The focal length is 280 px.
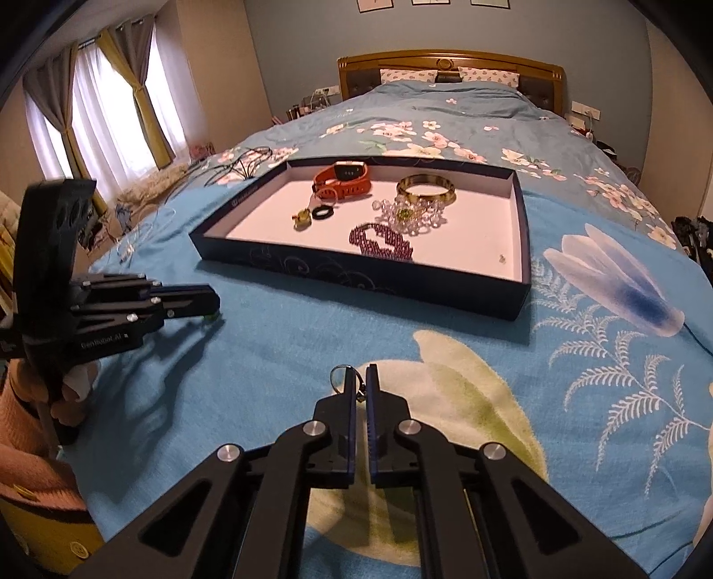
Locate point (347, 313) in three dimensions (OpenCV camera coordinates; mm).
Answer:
(-7, 3, 175)

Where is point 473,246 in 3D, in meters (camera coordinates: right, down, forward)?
(0.092, -0.050, 0.201)

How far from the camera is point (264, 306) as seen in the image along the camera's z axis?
191 mm

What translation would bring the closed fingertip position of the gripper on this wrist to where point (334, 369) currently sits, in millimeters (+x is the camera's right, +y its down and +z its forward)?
(-14, -3, 20)

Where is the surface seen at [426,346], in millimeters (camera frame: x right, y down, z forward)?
(38, 21, 150)

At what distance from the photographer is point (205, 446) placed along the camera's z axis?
12.4 cm

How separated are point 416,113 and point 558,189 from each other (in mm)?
674

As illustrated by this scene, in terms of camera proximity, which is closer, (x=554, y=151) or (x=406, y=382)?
(x=406, y=382)

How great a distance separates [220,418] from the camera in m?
0.14

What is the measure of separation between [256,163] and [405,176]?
2.564ft

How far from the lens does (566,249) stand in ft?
0.60

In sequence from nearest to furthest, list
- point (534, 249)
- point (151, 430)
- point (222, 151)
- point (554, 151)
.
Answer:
point (151, 430) < point (534, 249) < point (554, 151) < point (222, 151)

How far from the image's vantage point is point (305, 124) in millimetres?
1057

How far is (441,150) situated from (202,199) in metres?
0.50

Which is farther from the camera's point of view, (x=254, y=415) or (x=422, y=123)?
(x=422, y=123)

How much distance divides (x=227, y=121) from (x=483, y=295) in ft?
9.25

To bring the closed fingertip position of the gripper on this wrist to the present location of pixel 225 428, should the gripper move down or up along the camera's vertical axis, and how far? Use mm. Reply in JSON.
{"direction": "down", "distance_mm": 31}

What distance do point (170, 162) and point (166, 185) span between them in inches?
17.07

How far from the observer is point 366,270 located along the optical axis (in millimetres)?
170

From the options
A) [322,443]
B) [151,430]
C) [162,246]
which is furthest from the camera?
[162,246]

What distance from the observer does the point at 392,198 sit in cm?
26.5

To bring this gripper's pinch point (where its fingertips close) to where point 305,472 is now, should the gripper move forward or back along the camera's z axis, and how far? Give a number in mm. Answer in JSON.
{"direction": "back", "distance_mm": 66}

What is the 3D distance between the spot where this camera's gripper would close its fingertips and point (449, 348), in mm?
55

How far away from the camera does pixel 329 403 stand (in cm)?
9.4

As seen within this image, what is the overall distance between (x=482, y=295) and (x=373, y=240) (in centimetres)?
10.8

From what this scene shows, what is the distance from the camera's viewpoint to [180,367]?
0.16m

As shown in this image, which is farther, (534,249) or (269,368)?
(534,249)
